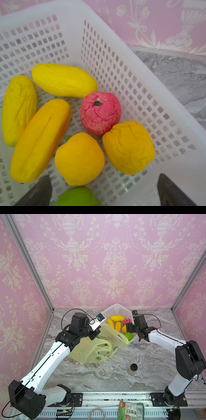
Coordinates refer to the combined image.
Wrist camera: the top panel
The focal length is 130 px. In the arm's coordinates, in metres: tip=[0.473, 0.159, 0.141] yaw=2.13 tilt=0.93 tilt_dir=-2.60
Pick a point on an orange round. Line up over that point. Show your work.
Orange round: pixel (79, 158)
Where the gripper would land: (99, 178)
Error right in the picture: about -0.027 m
Error up in the picture: about 0.021 m
Picture right, in the arm's axes = (cos(yaw), sin(yaw)) = (cos(2.13), sin(2.13)) = (-0.531, 0.848)
Picture up, in the arm's axes = (-sin(yaw), cos(yaw)) = (-0.848, -0.531)
Move = error right * picture right + error up * picture up = -0.027 * (-0.531, 0.848) + 0.021 * (-0.848, -0.531) = (-0.003, -0.034) m
New position = tip + move = (0.473, 0.159) + (-0.003, -0.034) = (0.470, 0.125) m
Distance to move = sqrt((-0.003)^2 + (-0.034)^2) = 0.034 m
Already lined up (within 0.02 m)? 0.034 >= 0.02, so no
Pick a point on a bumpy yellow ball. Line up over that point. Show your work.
Bumpy yellow ball: pixel (129, 146)
Where the gripper would land: (99, 178)
Error right in the picture: about 0.036 m
Error up in the picture: about 0.034 m
Picture right, in the arm's axes = (cos(yaw), sin(yaw)) = (cos(2.13), sin(2.13)) = (-0.531, 0.848)
Picture up, in the arm's axes = (-sin(yaw), cos(yaw)) = (-0.848, -0.531)
Move = error right * picture right + error up * picture up = 0.036 * (-0.531, 0.848) + 0.034 * (-0.848, -0.531) = (-0.048, 0.012) m
New position = tip + move = (0.473, 0.159) + (-0.048, 0.012) = (0.425, 0.171) m
Distance to move = sqrt((-0.048)^2 + 0.012^2) = 0.049 m
Already lined up (within 0.02 m)? 0.049 >= 0.02, so no
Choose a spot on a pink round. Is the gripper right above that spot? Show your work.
Pink round: pixel (101, 113)
Where the gripper would land: (99, 178)
Error right in the picture: about 0.001 m
Error up in the picture: about 0.079 m
Picture right, in the arm's axes = (cos(yaw), sin(yaw)) = (cos(2.13), sin(2.13)) = (-0.531, 0.848)
Picture up, in the arm's axes = (-sin(yaw), cos(yaw)) = (-0.848, -0.531)
Move = error right * picture right + error up * picture up = 0.001 * (-0.531, 0.848) + 0.079 * (-0.848, -0.531) = (-0.068, -0.041) m
New position = tip + move = (0.473, 0.159) + (-0.068, -0.041) = (0.405, 0.118) m
Distance to move = sqrt((-0.068)^2 + (-0.041)^2) = 0.079 m
Lined up (within 0.02 m)? 0.079 >= 0.02, so no
